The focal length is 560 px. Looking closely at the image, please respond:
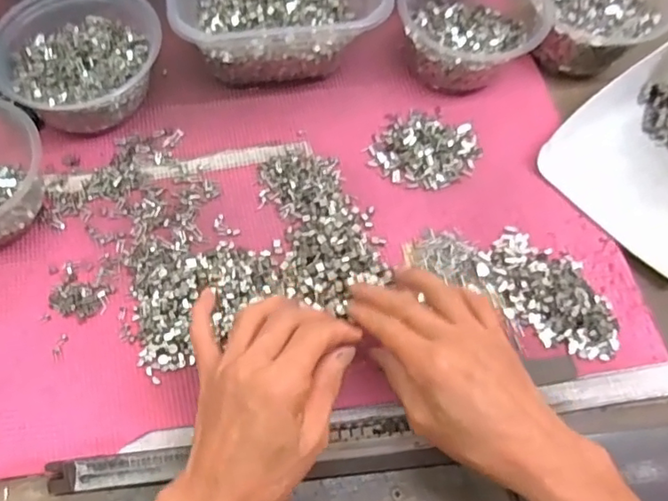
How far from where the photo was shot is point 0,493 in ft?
1.082

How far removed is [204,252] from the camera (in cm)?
41.6

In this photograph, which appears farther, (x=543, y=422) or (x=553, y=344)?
(x=553, y=344)

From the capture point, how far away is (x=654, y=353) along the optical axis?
1.389ft

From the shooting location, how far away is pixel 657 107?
525mm

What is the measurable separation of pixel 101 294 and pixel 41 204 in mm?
89

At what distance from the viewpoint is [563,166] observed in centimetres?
48.6

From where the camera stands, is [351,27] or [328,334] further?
[351,27]

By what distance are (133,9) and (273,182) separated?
19.0 cm

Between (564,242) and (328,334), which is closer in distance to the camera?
(328,334)

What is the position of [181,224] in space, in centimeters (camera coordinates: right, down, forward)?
(-12.0, -2.0, 42.7)

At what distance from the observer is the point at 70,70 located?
1.520ft

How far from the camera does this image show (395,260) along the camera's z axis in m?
0.436

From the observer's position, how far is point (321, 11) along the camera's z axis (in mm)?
527

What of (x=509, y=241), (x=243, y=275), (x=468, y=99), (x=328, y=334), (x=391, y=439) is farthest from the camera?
(x=468, y=99)

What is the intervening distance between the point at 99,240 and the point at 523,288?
1.037 feet

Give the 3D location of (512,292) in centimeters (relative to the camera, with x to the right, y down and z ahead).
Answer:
(12.3, 3.2, 43.1)

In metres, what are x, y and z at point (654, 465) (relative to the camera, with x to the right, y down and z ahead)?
(0.200, 0.140, 0.393)

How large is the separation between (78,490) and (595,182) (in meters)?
0.446

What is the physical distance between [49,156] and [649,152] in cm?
49.0

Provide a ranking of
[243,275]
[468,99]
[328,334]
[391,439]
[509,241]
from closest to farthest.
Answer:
[328,334]
[391,439]
[243,275]
[509,241]
[468,99]

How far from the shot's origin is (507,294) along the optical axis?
430 millimetres

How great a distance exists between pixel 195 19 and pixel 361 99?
0.539 feet
